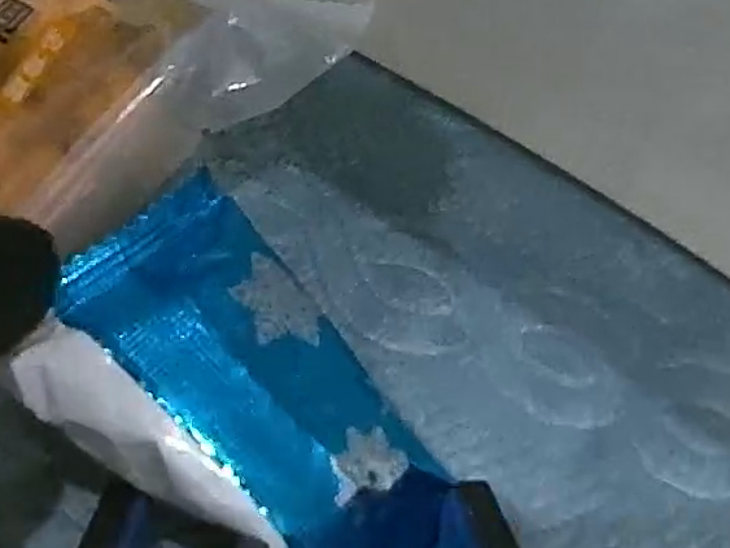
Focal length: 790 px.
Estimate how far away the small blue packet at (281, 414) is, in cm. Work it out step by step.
Real size ≈ 2.6 cm
Edge pixels: (219, 464), (354, 358)
Size in the image = √((354 − 219)² + (464 − 358)²) = 172 px
Distance from the camera = focal length × real size / size in the image = 790 × 2.6 / 172 = 11.9 cm
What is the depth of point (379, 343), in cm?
13.7
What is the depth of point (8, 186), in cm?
12.1
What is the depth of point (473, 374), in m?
0.132
